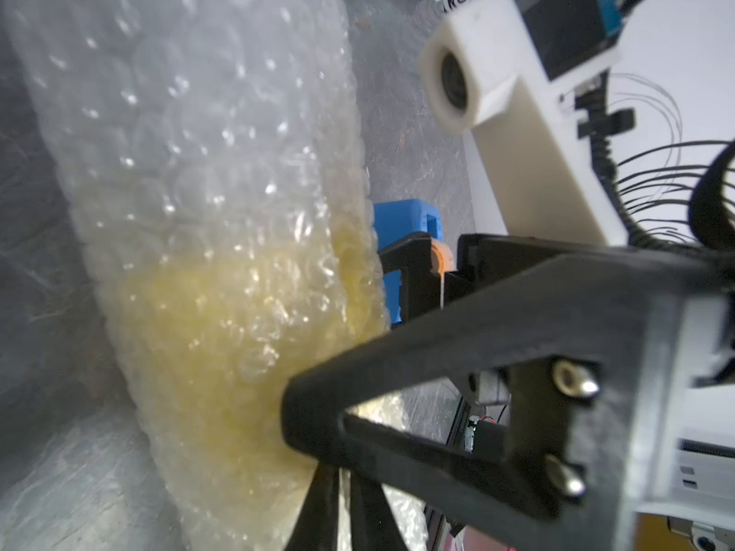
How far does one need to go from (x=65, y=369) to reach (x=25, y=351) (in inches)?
0.46

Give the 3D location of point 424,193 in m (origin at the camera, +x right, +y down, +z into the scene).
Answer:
(0.064, -0.088, 0.364)

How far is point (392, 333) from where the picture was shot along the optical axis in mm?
73

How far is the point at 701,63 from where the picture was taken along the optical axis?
43.8 centimetres

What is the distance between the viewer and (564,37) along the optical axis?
9.7cm

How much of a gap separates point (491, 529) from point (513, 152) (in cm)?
10.5

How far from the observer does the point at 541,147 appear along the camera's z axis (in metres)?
0.10

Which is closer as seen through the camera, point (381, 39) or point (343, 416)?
point (343, 416)

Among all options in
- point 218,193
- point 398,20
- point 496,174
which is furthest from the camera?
point 398,20

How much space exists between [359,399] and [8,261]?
0.11 metres

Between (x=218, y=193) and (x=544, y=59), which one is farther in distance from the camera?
(x=544, y=59)

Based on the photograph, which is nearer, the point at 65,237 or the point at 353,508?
the point at 353,508

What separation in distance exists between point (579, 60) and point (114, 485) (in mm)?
200

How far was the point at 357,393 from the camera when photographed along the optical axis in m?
0.07

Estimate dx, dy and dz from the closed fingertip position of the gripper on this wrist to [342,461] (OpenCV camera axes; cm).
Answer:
(0.1, -0.7, -1.7)

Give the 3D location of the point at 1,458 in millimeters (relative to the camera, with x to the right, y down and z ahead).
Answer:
(-104, 49, 78)

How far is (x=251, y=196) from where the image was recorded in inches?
2.49

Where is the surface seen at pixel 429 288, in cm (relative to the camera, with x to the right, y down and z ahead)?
(3.4, 0.7, 18.0)

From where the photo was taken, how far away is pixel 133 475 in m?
0.11

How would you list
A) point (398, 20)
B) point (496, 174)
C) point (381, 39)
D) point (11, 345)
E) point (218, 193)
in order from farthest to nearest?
point (398, 20) > point (381, 39) > point (496, 174) > point (11, 345) > point (218, 193)

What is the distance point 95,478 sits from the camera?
0.10m

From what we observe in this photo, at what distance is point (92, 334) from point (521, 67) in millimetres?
157

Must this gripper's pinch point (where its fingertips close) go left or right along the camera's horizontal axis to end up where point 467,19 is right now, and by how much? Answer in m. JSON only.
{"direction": "right", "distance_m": 0.034}

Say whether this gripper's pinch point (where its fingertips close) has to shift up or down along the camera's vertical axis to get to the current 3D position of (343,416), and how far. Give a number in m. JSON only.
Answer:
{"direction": "up", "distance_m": 0.018}

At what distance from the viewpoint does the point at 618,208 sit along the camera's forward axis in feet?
0.35

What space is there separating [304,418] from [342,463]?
0.01 metres

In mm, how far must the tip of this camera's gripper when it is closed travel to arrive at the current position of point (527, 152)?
109
